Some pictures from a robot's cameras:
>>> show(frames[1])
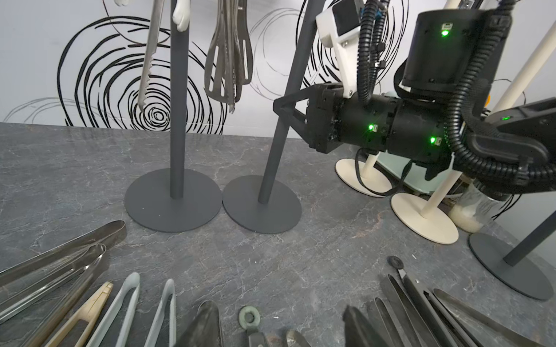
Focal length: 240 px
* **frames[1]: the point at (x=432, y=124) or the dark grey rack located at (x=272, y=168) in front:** point at (x=432, y=124)
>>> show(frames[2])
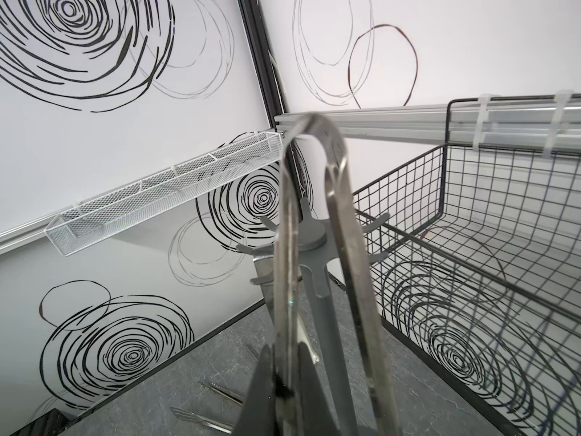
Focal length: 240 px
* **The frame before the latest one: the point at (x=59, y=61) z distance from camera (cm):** 43.3
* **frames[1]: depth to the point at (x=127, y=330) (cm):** 22.3
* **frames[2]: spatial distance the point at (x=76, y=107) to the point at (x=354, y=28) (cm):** 48.9
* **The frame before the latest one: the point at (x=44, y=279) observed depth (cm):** 23.0
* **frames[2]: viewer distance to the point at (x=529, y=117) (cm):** 20.1
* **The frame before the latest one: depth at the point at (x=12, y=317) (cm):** 21.6
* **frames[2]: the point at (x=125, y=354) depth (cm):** 60.5
